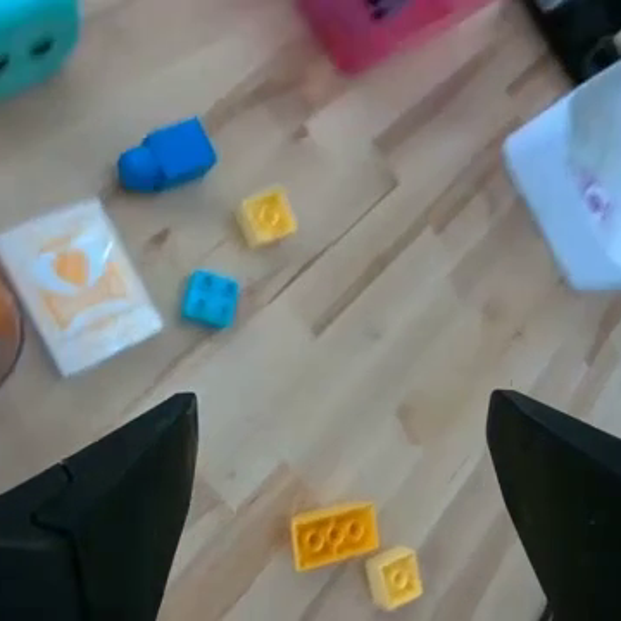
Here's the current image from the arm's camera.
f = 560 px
Q: The small yellow block at [392, 566] is fixed in place; which horizontal direction should the small teal block at [209, 307] be shifted to reach it? Format: JSON
A: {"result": "right"}
Q: Which way does the small yellow block at [392, 566] have to go in the picture to reach the small teal block at [209, 307]? Up or down? Format: JSON
A: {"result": "up"}
